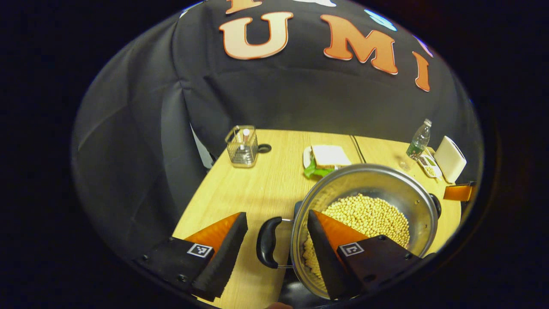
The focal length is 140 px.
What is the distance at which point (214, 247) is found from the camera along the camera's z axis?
72 millimetres

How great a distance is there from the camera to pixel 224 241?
0.083 meters

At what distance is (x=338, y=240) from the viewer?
79 mm

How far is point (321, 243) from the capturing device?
0.085 meters

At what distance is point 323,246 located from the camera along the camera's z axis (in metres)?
0.079

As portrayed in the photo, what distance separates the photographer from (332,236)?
0.086 meters

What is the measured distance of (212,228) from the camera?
0.101m

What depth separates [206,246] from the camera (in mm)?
67

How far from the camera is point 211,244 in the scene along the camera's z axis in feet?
0.248
